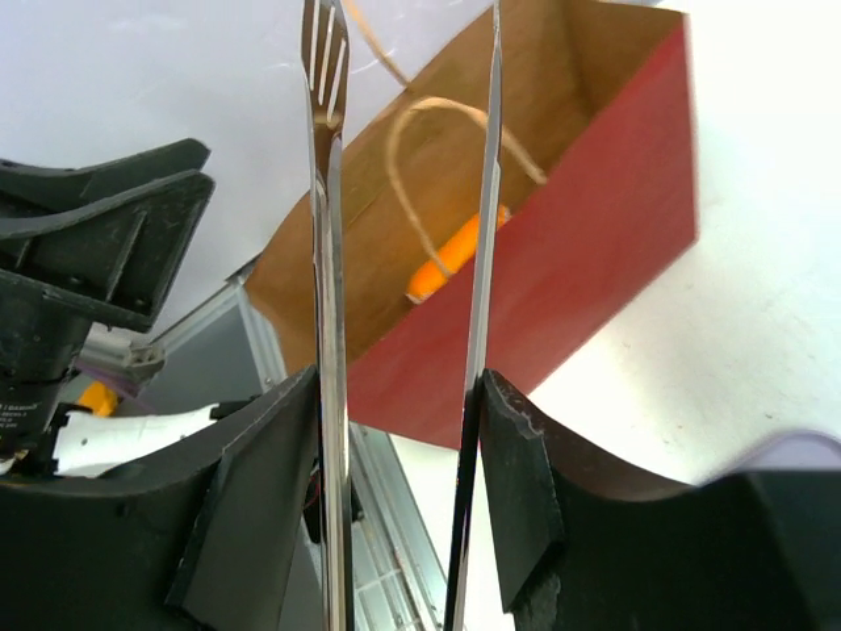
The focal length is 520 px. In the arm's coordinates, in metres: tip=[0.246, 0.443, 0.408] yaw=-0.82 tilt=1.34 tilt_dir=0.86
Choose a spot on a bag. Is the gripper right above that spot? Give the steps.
Bag: pixel (609, 222)
Going straight down, the gripper lands at: (593, 501)
Gap right in the picture ≈ 0.058 m
Gap up in the picture ≈ 0.165 m
Picture right, in the arm's axes = (cos(yaw), sin(yaw)) = (cos(-0.82), sin(-0.82)) = (0.682, -0.731)
Picture up, in the arm's axes = (-sin(yaw), cos(yaw)) = (0.731, 0.682)
Move = gap right · picture right + gap up · picture up = 0.058 · (0.682, -0.731) + 0.165 · (0.731, 0.682) = (0.160, 0.070) m
New position = tip + move = (0.246, 0.443) + (0.160, 0.070) = (0.406, 0.513) m
Length of the move = √(0.160² + 0.070²) = 0.175 m
Lined up (within 0.02 m)? 0.175 ≥ 0.02, so no
